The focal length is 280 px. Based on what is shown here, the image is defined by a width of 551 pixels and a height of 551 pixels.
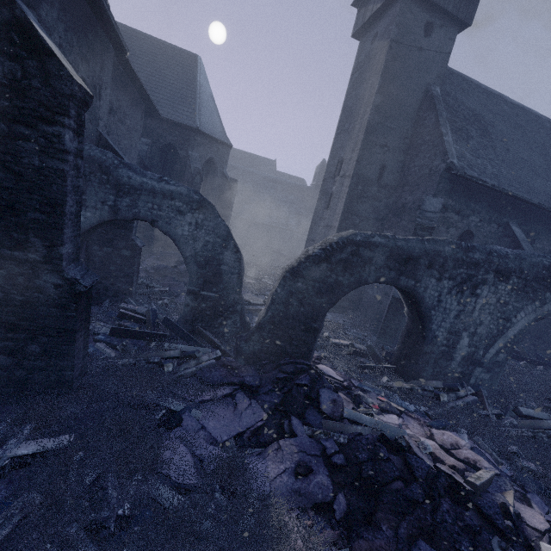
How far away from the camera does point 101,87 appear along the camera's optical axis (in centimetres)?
704

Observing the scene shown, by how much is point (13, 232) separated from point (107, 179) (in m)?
3.05

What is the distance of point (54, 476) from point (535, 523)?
673 cm

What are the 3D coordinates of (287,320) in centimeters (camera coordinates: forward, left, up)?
(677, -29, -111)

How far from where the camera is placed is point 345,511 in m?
3.75

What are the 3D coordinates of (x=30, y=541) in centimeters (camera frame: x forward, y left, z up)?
(262, 233, -253)

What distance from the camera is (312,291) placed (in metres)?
6.65

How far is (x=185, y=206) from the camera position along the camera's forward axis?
22.3 feet

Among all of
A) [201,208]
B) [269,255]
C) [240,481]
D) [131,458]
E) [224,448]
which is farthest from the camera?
[269,255]

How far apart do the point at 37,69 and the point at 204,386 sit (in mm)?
5434

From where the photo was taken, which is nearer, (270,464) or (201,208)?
(270,464)

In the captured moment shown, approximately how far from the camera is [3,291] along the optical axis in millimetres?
4008

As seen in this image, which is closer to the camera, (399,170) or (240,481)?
(240,481)

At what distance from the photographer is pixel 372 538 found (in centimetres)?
351

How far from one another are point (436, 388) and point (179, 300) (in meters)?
8.58

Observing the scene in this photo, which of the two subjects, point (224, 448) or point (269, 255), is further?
point (269, 255)

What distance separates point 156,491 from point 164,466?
322 millimetres

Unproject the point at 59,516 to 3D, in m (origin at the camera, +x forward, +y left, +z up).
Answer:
(3.06, 2.40, -2.67)

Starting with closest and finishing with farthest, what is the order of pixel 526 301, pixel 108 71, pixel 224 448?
pixel 224 448, pixel 108 71, pixel 526 301

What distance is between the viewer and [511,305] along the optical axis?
7.85m

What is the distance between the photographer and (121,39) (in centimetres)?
672

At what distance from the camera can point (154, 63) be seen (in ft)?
52.0

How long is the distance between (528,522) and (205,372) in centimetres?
583
